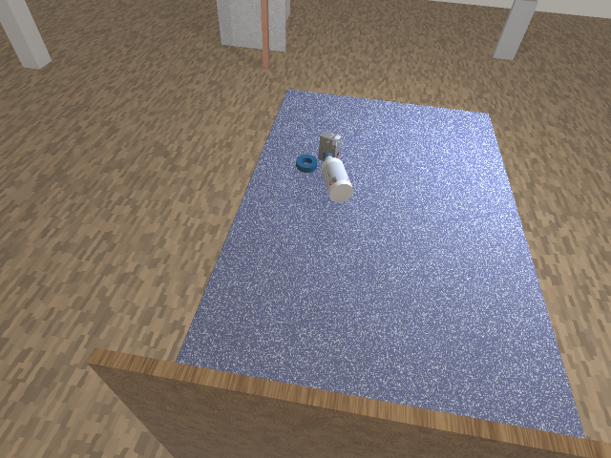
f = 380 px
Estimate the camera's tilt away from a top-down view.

42°.

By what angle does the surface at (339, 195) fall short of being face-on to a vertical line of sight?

90°.

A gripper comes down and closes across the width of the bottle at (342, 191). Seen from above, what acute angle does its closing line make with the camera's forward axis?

79°.

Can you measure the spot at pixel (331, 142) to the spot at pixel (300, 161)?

10.9 centimetres.

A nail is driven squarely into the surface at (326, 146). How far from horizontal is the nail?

0°.

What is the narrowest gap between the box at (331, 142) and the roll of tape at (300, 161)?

1.7 centimetres.

